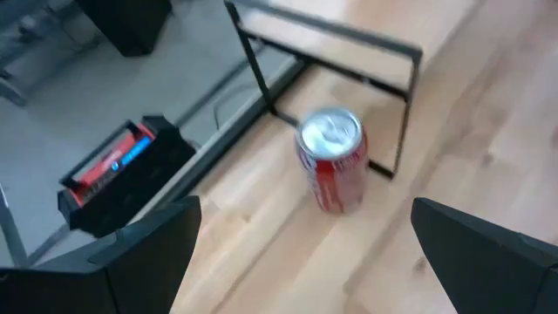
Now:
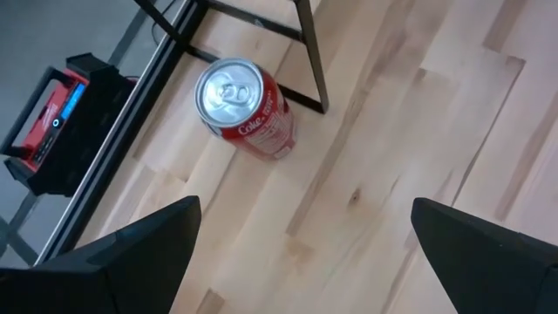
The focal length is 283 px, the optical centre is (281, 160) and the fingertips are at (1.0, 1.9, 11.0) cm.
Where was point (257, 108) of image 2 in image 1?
[354, 147]
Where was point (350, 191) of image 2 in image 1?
[414, 257]
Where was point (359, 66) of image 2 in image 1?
[428, 145]
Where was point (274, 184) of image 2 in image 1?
[335, 238]
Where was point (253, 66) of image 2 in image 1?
[352, 115]
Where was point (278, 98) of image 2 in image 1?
[367, 147]
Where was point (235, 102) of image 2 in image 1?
[333, 140]
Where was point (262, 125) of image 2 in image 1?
[353, 165]
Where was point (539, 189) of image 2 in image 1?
out of view
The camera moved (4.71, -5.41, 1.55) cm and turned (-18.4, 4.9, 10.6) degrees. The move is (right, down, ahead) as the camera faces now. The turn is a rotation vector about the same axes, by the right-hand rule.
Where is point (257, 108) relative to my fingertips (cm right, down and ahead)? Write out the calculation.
In image 1: (354, 147)
Lens distortion: small
Without the rotation = (354, 147) rotated by (18.4, -4.9, -10.6) degrees = (321, 41)
Disparity in y = 41 − 108 = -67 px
Pixels from centre = 41 − 160 = -119 px
Depth = (focal length × move down − pixels from centre × move ahead) ÷ disparity = (283 × (-5.41) − (-119) × 1.55) ÷ (-67) = (-1531.03 − (-184.45)) ÷ (-67) = -1346.58 ÷ (-67) = 20.1 cm
Right of the camera = (x − centre x) × depth ÷ focal length = (257 − 281) × 20.1 ÷ 283 = -1.7 cm
Down from the camera = (y − centre y) × depth ÷ focal length = (108 − 160) × 20.1 ÷ 283 = -3.7 cm
From the fingertips = (right, down, depth) − fingertips = (-1.7, -3.7, 20.1) − (1.0, 1.9, 11.0) = (-2.7, -5.6, 9.1) cm
Between the fingers? no
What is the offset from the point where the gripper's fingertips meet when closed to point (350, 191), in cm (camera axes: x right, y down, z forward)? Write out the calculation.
In image 1: (414, 257)
Lens distortion: small
Without the rotation = (414, 257) rotated by (18.4, -4.9, -10.6) degrees = (387, 140)
Disparity in y = 140 − 191 = -51 px
Pixels from centre = 140 − 160 = -20 px
Depth = (focal length × move down − pixels from centre × move ahead) ÷ disparity = (283 × (-5.41) − (-20) × 1.55) ÷ (-51) = (-1531.03 − (-31)) ÷ (-51) = -1500.03 ÷ (-51) = 29.4 cm
Right of the camera = (x − centre x) × depth ÷ focal length = (350 − 281) × 29.4 ÷ 283 = 7.2 cm
Down from the camera = (y − centre y) × depth ÷ focal length = (191 − 160) × 29.4 ÷ 283 = 3.2 cm
From the fingertips = (right, down, depth) − fingertips = (7.2, 3.2, 29.4) − (1.0, 1.9, 11.0) = (6.2, 1.3, 18.4) cm
Between the fingers? no
